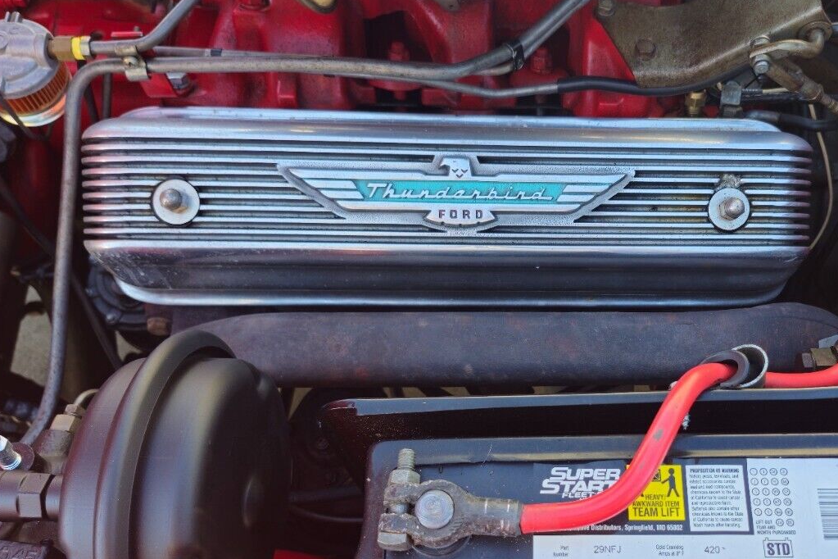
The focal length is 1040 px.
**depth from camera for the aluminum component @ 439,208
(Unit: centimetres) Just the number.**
58.0

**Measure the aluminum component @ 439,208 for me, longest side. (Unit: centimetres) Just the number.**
40.7

